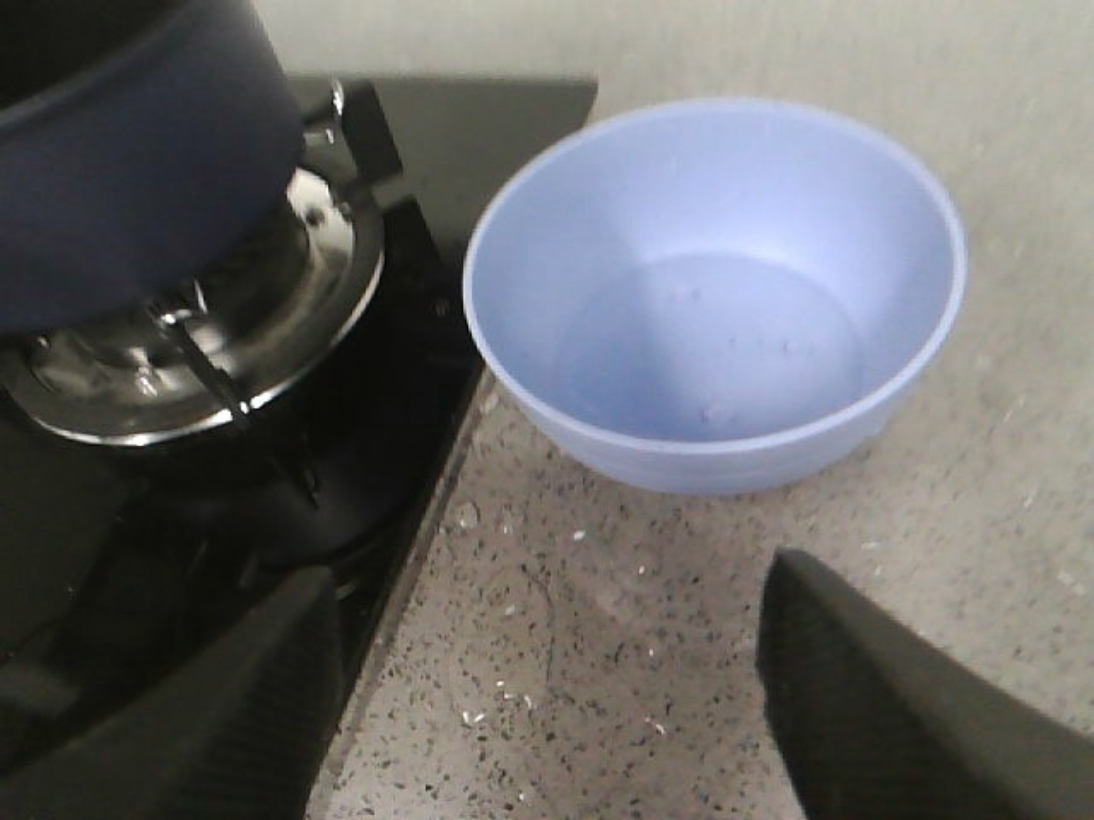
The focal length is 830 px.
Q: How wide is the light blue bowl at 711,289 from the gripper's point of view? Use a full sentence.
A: The light blue bowl at 711,289 measures 140 mm across.
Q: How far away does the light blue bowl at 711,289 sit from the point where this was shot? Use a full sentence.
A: The depth of the light blue bowl at 711,289 is 322 mm.
